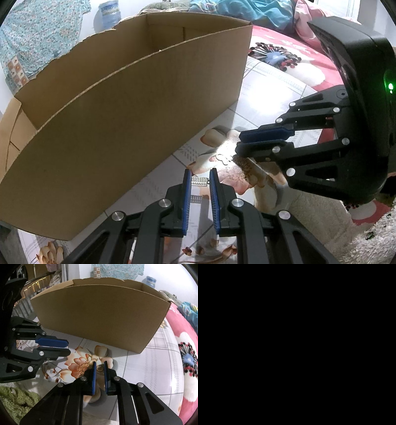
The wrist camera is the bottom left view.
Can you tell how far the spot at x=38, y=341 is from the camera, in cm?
It's roughly 8.9 centimeters from the lens.
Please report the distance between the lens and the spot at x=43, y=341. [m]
The depth is 0.095 meters.
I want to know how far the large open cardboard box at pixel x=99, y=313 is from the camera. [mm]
97 millimeters, roughly.
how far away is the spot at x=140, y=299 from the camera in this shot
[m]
I'd estimate 0.062 meters.
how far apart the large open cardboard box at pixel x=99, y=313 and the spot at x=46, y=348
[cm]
~8.8 centimeters
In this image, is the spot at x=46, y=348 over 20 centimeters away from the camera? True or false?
False
